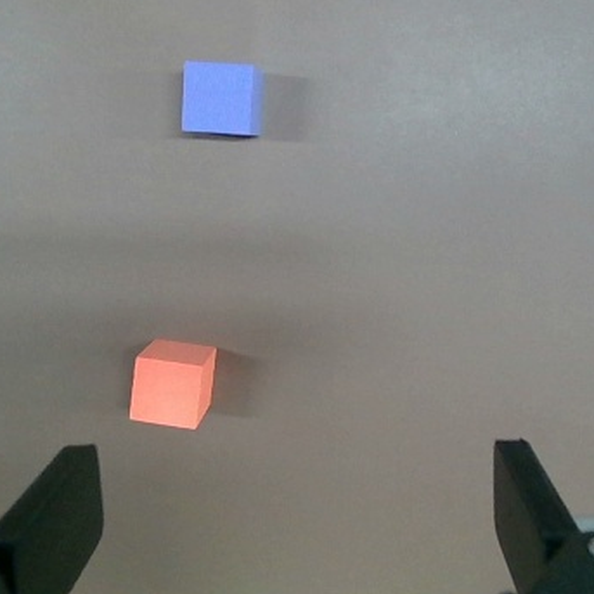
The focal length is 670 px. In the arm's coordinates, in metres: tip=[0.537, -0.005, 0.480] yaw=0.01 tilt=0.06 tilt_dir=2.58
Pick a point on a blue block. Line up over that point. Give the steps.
Blue block: at (224, 94)
Going straight down, the gripper lands at: (351, 229)
Offset right in the picture ≈ -0.105 m
Offset up in the picture ≈ 0.126 m
Picture right, in the arm's axes = (cos(yaw), sin(yaw)) = (cos(0.01), sin(0.01)) = (1.000, 0.010)
Picture up, in the arm's axes = (-sin(yaw), cos(yaw)) = (-0.010, 1.000)
Move = offset right × picture right + offset up × picture up = -0.105 × (1.000, 0.010) + 0.126 × (-0.010, 1.000) = (-0.106, 0.125) m
New position = tip + move = (0.537, -0.005) + (-0.106, 0.125) = (0.431, 0.120) m
Length of the move = √((-0.106)² + 0.125²) = 0.164 m
Lined up already (within 0.02 m)? 0.164 ≥ 0.02, so no
